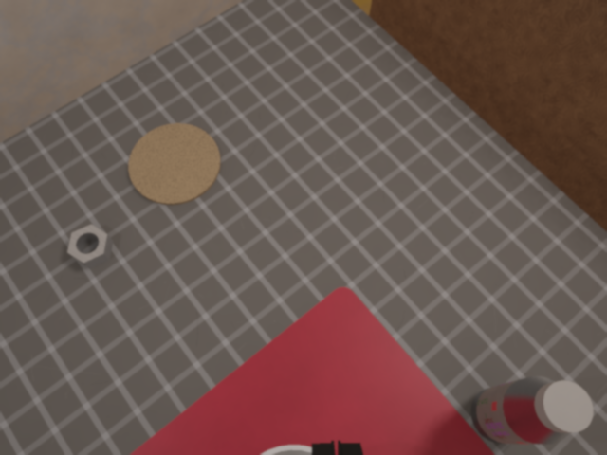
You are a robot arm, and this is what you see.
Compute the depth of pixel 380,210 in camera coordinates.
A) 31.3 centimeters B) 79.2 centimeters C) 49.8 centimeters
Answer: C) 49.8 centimeters
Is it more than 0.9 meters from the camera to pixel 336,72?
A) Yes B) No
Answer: B) No
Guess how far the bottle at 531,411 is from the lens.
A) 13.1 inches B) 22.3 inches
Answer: A) 13.1 inches
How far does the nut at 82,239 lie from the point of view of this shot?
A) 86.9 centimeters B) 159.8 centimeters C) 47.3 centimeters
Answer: C) 47.3 centimeters
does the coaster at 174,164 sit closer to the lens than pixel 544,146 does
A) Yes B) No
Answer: A) Yes
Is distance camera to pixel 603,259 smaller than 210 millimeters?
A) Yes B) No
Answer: B) No
